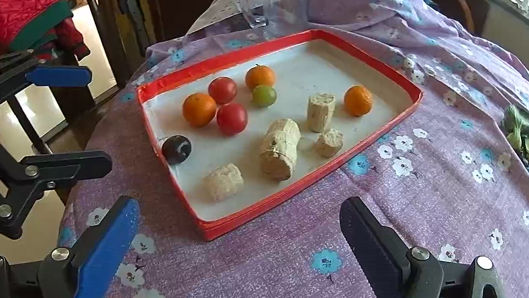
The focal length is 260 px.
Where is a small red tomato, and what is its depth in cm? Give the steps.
Location: (232, 117)
Edges: (217, 122), (247, 115)
Apparent span = √((247 - 217)² + (122 - 115)²) = 31 px
Actual span ≈ 3.1 cm
Depth = focal length × actual span / apparent span = 260 × 3.1 / 31 = 26.0 cm
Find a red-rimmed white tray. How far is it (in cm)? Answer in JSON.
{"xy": [311, 62], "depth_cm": 37.1}
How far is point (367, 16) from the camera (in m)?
0.423
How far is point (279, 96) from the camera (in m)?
0.320
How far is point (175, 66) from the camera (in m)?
0.414
